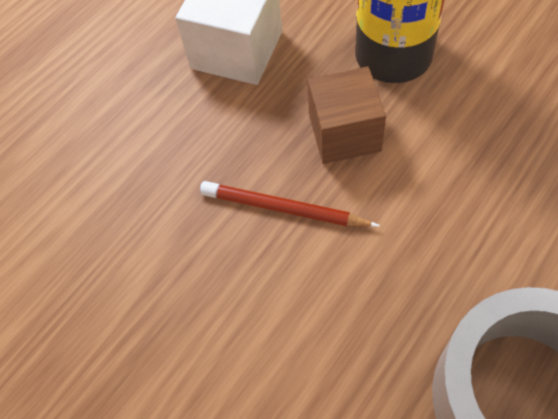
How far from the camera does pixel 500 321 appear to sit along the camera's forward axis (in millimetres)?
351

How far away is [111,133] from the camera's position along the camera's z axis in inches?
18.92

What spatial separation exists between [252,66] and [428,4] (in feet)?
0.43

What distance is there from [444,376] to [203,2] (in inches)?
11.80

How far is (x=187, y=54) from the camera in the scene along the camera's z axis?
0.49 metres

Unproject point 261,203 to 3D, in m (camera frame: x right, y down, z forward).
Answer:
(-0.012, -0.004, 0.435)

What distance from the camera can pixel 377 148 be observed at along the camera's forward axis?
1.479 ft

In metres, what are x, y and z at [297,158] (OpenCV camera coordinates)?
(0.013, -0.036, 0.459)

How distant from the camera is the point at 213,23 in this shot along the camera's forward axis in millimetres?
448

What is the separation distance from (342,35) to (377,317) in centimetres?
23.2

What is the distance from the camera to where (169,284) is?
0.42m

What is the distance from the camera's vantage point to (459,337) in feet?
1.13

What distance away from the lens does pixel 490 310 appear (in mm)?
349

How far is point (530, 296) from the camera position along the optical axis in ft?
1.15

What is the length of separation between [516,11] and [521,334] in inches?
10.48

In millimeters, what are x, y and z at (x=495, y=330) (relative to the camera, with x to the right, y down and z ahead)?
(124, 69, 368)

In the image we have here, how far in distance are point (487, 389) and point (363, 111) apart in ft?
0.61
